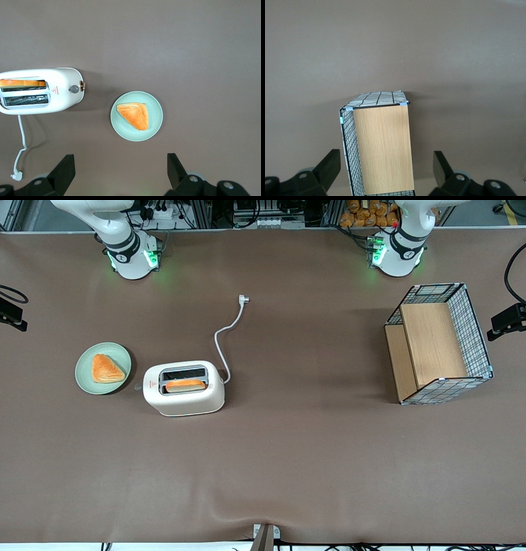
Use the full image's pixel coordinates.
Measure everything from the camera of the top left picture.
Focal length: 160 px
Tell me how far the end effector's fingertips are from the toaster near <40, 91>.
About 0.395 m.
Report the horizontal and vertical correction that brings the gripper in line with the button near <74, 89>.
0.161 m to the left and 0.040 m up.
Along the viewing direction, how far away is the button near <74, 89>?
About 0.455 m.
